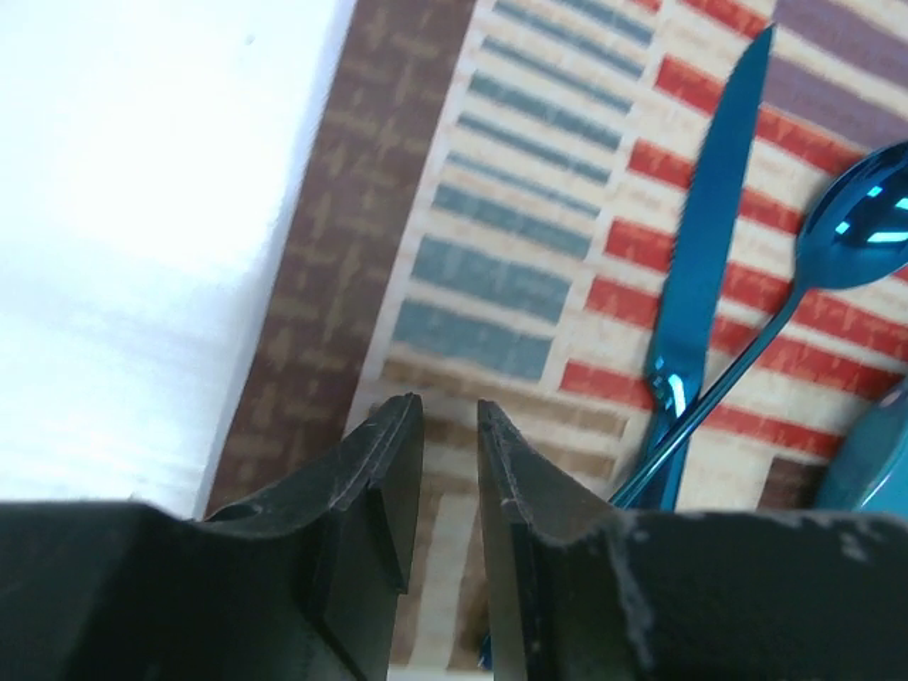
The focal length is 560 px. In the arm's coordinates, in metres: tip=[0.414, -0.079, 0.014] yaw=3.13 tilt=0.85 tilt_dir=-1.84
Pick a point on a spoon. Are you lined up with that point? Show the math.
Spoon: pixel (853, 240)
Spot straight below the gripper: (419, 411)
Offset right in the image ≈ 0.131 m
Offset up in the image ≈ 0.052 m
Image right, in the arm's axes = (cos(yaw), sin(yaw)) = (cos(3.13), sin(3.13)) = (-1.000, 0.012)
Image up, in the arm's axes = (-sin(yaw), cos(yaw)) = (-0.012, -1.000)
Move = offset right × image right + offset up × image up = 0.131 × (-1.000, 0.012) + 0.052 × (-0.012, -1.000) = (-0.132, -0.050) m
Target = tip + move = (0.414, -0.079) + (-0.132, -0.050) = (0.282, -0.129) m
Distance to move = √((-0.132)² + (-0.050)²) = 0.141 m
Lined up (within 0.02 m)? 0.141 ≥ 0.02, so no
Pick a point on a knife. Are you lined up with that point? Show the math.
Knife: pixel (678, 344)
Spot straight below the gripper: (419, 411)
Offset right in the image ≈ 0.080 m
Offset up in the image ≈ 0.019 m
Image right, in the arm's axes = (cos(yaw), sin(yaw)) = (cos(3.13), sin(3.13)) = (-1.000, 0.012)
Image up, in the arm's axes = (-sin(yaw), cos(yaw)) = (-0.012, -1.000)
Move = offset right × image right + offset up × image up = 0.080 × (-1.000, 0.012) + 0.019 × (-0.012, -1.000) = (-0.080, -0.018) m
Target = tip + move = (0.414, -0.079) + (-0.080, -0.018) = (0.334, -0.097) m
Distance to move = √((-0.080)² + (-0.018)²) = 0.082 m
Lined up (within 0.02 m)? 0.082 ≥ 0.02, so no
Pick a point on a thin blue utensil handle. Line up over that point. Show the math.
Thin blue utensil handle: pixel (704, 405)
Spot straight below the gripper: (419, 411)
Offset right in the image ≈ 0.087 m
Offset up in the image ≈ 0.000 m
Image right, in the arm's axes = (cos(yaw), sin(yaw)) = (cos(3.13), sin(3.13)) = (-1.000, 0.012)
Image up, in the arm's axes = (-sin(yaw), cos(yaw)) = (-0.012, -1.000)
Move = offset right × image right + offset up × image up = 0.087 × (-1.000, 0.012) + 0.000 × (-0.012, -1.000) = (-0.087, 0.001) m
Target = tip + move = (0.414, -0.079) + (-0.087, 0.001) = (0.327, -0.078) m
Distance to move = √((-0.087)² + 0.001²) = 0.087 m
Lined up already (within 0.02 m)? 0.087 ≥ 0.02, so no
